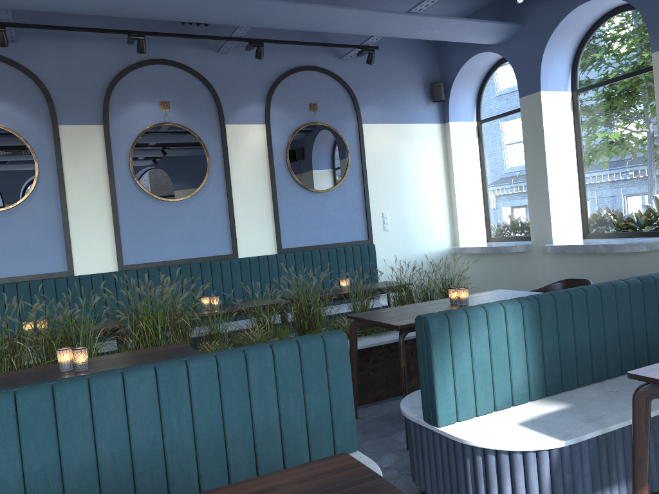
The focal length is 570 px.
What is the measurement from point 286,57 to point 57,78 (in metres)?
2.53

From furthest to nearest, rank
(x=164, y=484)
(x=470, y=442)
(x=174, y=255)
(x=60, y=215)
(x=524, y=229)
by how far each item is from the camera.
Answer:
(x=524, y=229)
(x=174, y=255)
(x=60, y=215)
(x=470, y=442)
(x=164, y=484)

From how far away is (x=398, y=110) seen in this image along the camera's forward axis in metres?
7.50

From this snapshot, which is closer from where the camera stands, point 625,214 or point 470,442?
point 470,442

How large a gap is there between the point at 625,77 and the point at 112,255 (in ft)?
18.4

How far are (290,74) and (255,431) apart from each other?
5.42m

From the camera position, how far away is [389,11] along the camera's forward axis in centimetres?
564

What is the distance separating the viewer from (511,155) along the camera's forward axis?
24.4 ft

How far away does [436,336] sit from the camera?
2.53 metres

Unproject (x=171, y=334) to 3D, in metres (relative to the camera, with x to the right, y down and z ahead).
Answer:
(-1.19, 0.66, 4.31)

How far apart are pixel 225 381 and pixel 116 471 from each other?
47cm

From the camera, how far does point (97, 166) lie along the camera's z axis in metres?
5.90

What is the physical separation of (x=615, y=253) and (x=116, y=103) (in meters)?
5.30

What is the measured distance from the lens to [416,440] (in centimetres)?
275

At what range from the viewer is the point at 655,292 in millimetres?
3177

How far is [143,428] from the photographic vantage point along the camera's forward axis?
6.53ft

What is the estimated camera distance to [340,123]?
7.13 meters

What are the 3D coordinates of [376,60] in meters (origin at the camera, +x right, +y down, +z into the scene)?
(0.61, -2.41, 7.37)

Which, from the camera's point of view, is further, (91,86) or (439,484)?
(91,86)

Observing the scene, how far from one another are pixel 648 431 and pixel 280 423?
1353mm

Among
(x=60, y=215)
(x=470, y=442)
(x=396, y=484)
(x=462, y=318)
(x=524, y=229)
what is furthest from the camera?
(x=524, y=229)

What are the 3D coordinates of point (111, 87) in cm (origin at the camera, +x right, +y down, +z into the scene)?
(-228, -166, 594)
